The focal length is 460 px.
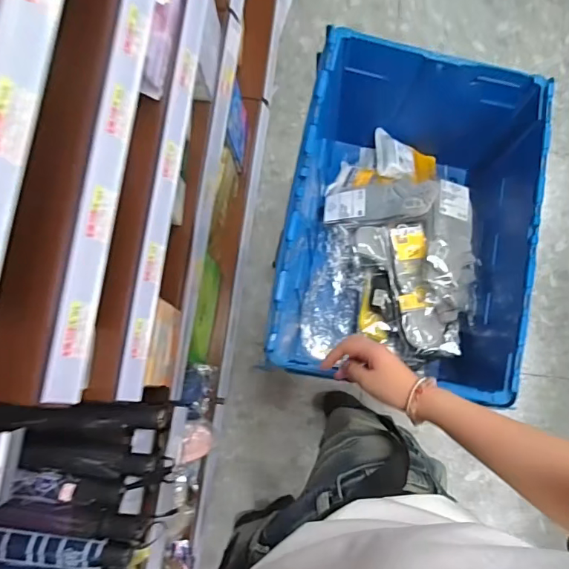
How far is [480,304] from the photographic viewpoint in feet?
2.797

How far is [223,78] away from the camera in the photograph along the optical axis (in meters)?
1.110

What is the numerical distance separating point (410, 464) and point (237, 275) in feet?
2.991

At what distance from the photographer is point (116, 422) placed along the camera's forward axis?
0.790 meters

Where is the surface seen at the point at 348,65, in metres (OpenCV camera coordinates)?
(0.121, -0.386, 0.870)

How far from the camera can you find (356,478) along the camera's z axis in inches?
18.50

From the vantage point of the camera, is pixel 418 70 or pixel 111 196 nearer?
pixel 111 196

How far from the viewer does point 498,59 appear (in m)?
1.559

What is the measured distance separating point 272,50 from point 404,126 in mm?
644

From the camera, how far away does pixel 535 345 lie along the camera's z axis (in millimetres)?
1384

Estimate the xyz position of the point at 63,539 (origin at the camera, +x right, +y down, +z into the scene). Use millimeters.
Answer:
(-333, 393, 709)

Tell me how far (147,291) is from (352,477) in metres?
0.450

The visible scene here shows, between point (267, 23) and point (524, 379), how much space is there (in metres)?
1.344

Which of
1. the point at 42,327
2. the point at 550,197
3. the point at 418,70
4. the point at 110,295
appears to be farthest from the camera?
the point at 550,197

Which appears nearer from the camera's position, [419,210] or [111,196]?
[111,196]

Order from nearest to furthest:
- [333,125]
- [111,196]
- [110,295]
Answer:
[111,196] < [110,295] < [333,125]

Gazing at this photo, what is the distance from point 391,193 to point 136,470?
69.6cm

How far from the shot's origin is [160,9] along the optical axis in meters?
0.798

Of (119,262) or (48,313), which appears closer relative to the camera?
(48,313)

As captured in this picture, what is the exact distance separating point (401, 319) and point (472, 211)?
0.926ft

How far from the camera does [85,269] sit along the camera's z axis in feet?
1.872

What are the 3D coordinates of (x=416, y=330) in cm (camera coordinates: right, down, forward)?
(25.1, 9.1, 83.5)

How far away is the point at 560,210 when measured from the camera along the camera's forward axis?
145.5 cm
